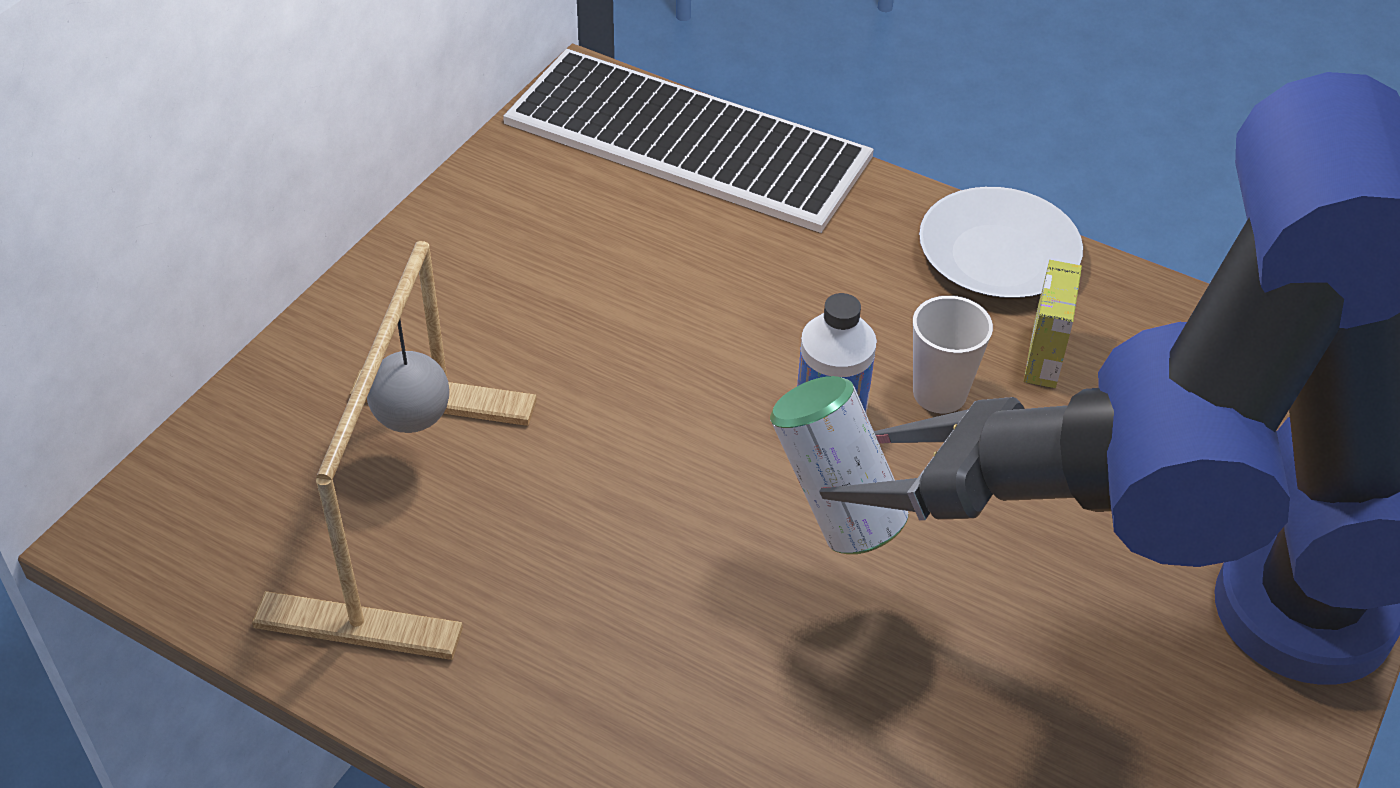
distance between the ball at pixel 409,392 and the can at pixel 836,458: 0.35 metres.
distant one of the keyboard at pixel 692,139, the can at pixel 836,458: The keyboard.
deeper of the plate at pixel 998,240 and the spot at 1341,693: The plate at pixel 998,240.
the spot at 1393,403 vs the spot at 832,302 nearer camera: The spot at 1393,403.
